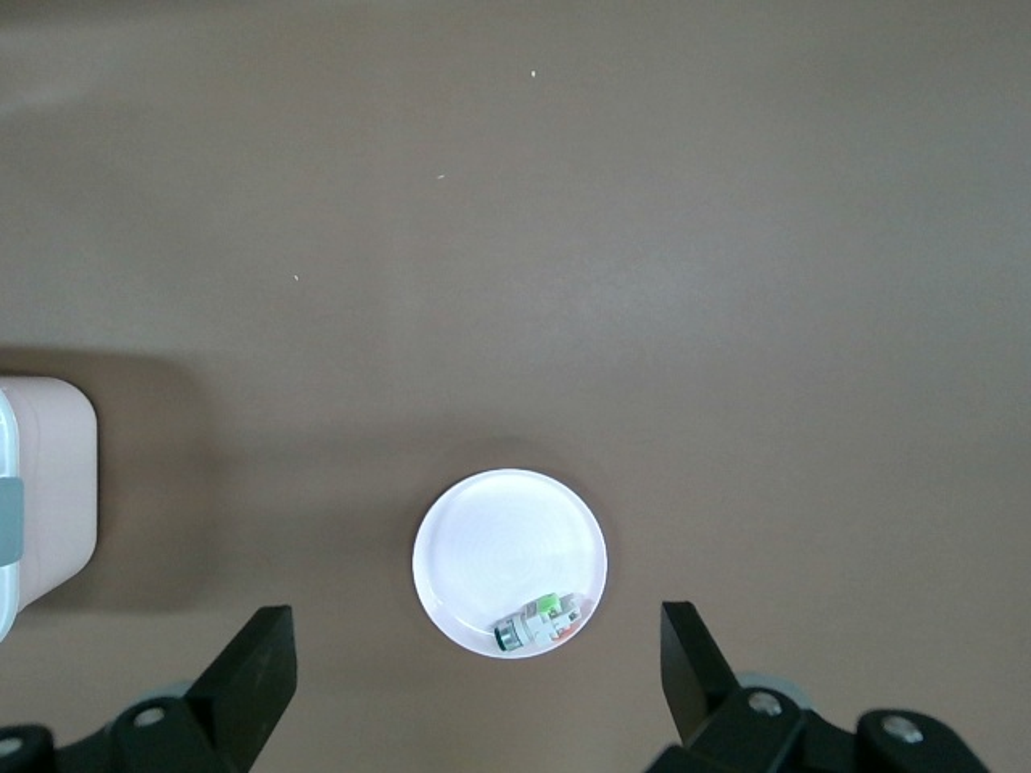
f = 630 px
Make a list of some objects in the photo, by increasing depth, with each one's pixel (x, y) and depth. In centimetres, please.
white plastic container: [49, 475]; 51.0 cm
white round plate: [495, 543]; 60.4 cm

